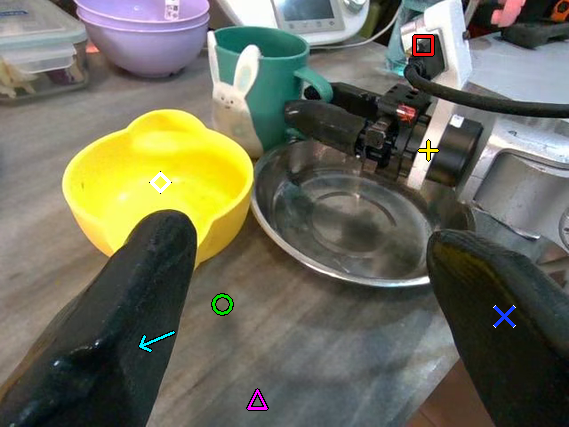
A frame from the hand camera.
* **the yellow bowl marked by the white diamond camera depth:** 0.261 metres.
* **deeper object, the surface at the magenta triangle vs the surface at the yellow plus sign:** The surface at the yellow plus sign.
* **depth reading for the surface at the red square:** 0.198 metres.
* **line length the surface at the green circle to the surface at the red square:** 0.188 metres.
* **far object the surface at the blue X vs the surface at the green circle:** The surface at the green circle.
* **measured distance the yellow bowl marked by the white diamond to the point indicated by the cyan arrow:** 0.212 metres.
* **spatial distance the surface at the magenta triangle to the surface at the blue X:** 0.149 metres.
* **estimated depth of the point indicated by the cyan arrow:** 0.065 metres.
